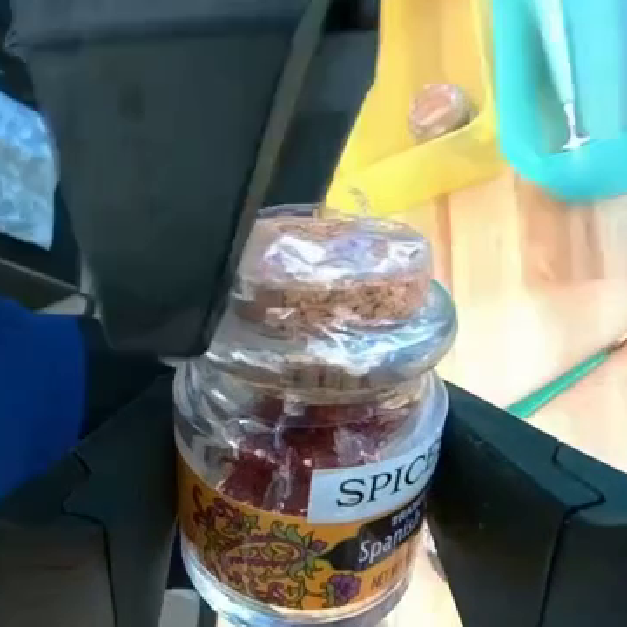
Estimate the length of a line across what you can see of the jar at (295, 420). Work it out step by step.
Actual size ≈ 3.6 cm
Edge pixels: (175, 408), (439, 436)
Size in the image = √((439 - 175)² + (436 - 408)²) = 265 px
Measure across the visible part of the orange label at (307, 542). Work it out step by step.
Actual size ≈ 3.4 cm
Edge pixels: (180, 523), (411, 558)
Size in the image = √((411 - 180)² + (558 - 523)²) = 234 px
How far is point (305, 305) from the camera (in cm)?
6.6
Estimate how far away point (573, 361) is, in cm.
31.1
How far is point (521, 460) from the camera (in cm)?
7.0
